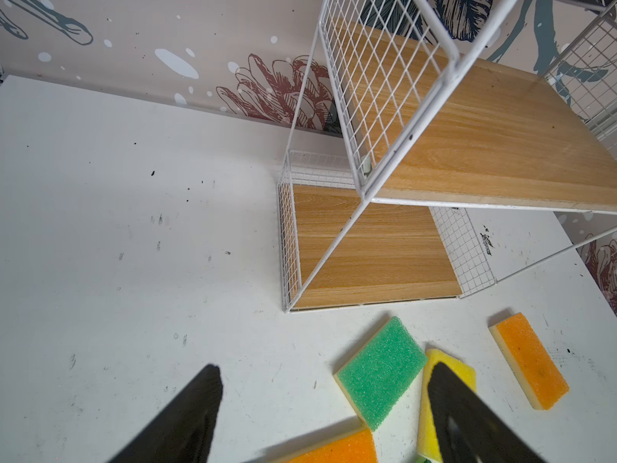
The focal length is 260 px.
In this picture, how far from the camera is the spot at pixel [155, 228]?
A: 50 mm
B: 358 mm
C: 96 mm
D: 185 mm

B

In this picture, how far from the camera is the spot at pixel [154, 340]?
A: 968 mm
B: 540 mm
C: 301 mm
D: 1736 mm

C

In this picture, how far from the camera is the spot at pixel [538, 421]?
A: 169 mm
B: 369 mm
C: 77 mm
D: 804 mm

B

In this picture, how far from the camera is the spot at pixel [415, 229]?
A: 461 mm
B: 824 mm
C: 2629 mm
D: 1472 mm

A

